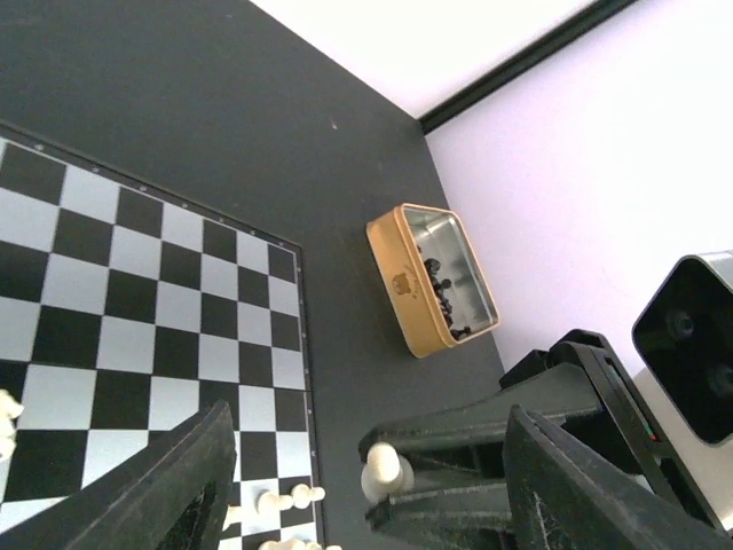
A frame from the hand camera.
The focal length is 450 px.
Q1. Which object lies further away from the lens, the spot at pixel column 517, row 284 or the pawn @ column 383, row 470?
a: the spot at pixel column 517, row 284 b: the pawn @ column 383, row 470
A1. a

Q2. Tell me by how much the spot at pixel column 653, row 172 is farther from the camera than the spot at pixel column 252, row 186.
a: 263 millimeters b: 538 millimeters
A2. a

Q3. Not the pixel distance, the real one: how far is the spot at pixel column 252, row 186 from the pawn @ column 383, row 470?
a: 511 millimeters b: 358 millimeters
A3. b

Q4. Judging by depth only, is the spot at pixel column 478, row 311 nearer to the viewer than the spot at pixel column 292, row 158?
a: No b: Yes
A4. a

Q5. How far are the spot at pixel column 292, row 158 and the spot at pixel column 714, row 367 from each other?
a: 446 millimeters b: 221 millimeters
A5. a

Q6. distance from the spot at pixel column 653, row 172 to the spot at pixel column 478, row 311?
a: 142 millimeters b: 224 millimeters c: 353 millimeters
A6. c

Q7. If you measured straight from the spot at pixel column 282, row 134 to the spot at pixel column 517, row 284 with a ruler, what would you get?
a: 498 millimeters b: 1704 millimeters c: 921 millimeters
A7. a

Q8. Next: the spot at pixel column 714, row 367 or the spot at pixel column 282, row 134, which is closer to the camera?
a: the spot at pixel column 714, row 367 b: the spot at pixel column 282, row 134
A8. a

